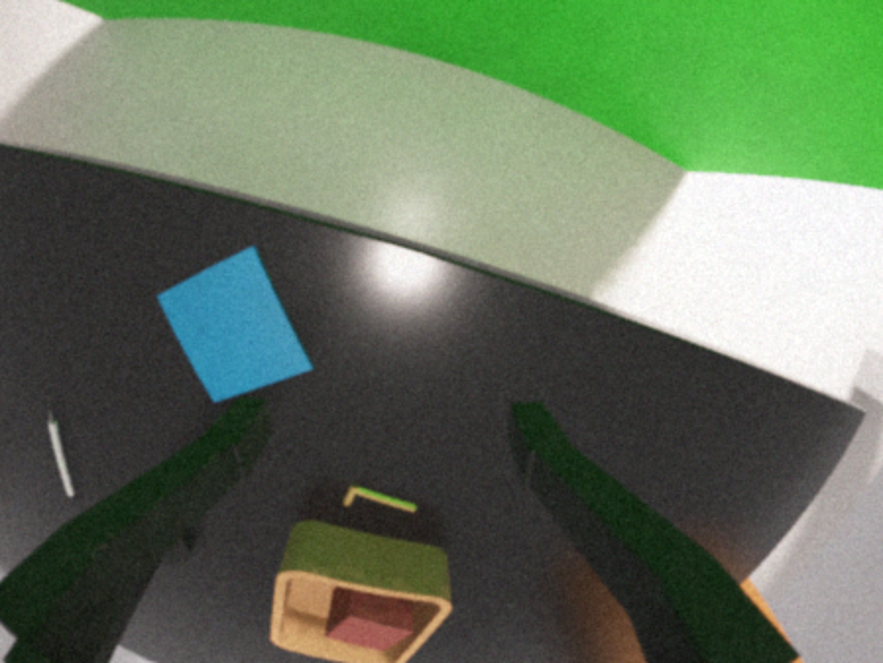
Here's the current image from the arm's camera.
In the wrist camera frame, the gripper points at the hex key by going down.
The lateral correction needed for the hex key is to the left.
In the pointing direction, the distance still to close between the jaws and the tile seen at (x=235, y=327) is 10.6 centimeters.
The Euclidean distance from the gripper fingertips to the surface at (x=152, y=237) is 19.4 centimeters.
The hand-frame displacement from the fingertips to the cube seen at (x=368, y=618) is 3.0 centimeters left, 23.7 centimeters down and 6.1 centimeters forward.
To land the fingertips on the bin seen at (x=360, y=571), translate the gripper 3.3 centimeters left, 18.7 centimeters down and 7.6 centimeters forward.
The left-right offset of the tile seen at (x=235, y=327) with respect to the end effector is 10.0 centimeters left.
The hex key lies at roughly 24.8 centimeters from the camera.
